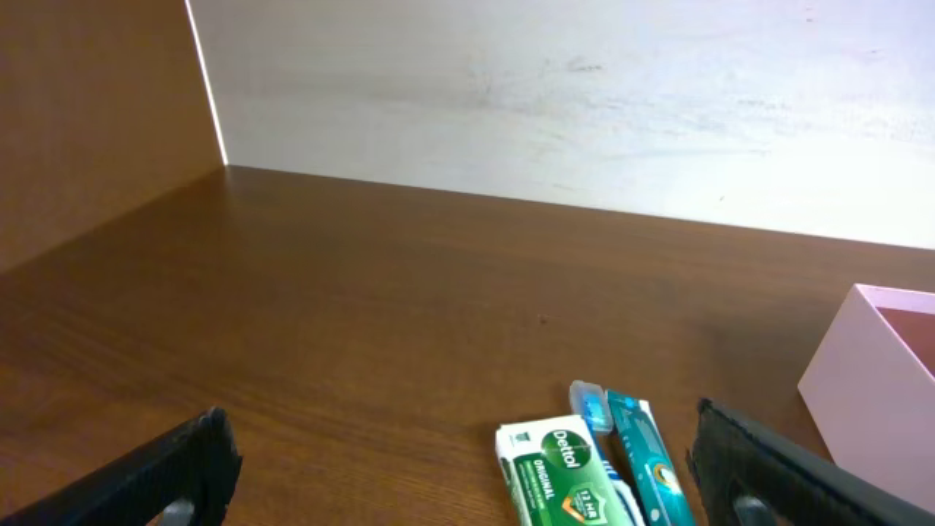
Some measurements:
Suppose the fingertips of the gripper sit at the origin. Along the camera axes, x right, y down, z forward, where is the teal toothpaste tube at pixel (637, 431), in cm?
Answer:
10.5, 7.0, 19.6
